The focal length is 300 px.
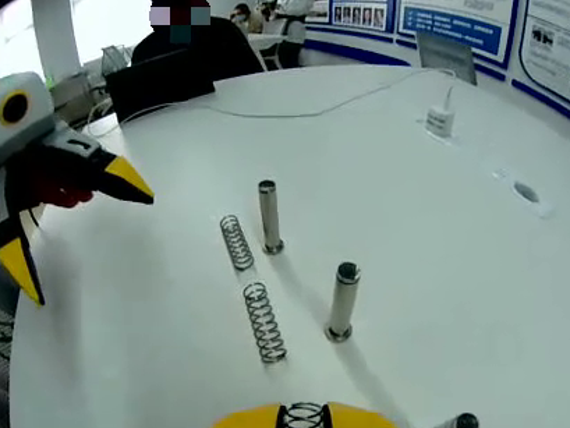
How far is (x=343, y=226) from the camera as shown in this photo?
0.800 ft

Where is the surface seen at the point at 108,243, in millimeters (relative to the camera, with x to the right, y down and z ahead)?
(-172, 21, 247)

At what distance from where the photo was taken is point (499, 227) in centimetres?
23.8

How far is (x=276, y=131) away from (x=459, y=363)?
14.06 inches

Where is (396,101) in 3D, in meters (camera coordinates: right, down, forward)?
(0.216, -0.236, 0.532)

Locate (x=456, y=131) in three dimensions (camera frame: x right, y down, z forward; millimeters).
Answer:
(283, -152, 425)

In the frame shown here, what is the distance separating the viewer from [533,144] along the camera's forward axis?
44.1 centimetres

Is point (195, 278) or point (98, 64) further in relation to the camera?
point (98, 64)

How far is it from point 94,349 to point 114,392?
0.041 m

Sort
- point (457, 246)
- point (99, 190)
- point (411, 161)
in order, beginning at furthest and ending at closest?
1. point (411, 161)
2. point (457, 246)
3. point (99, 190)

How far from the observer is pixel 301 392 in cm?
13.9

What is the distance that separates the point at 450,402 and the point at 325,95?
0.546 m

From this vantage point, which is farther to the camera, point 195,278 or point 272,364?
point 195,278

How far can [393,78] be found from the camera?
708 millimetres

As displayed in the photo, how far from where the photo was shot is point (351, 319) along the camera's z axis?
0.572ft

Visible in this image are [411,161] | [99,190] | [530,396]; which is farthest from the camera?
[411,161]

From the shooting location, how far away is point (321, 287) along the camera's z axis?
196mm

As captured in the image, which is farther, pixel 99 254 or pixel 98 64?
pixel 98 64

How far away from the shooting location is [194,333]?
17.2 centimetres

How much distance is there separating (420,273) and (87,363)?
0.254m

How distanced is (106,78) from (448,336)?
65.5cm

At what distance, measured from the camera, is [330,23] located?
318.7 cm

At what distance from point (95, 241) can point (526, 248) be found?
42.7 centimetres
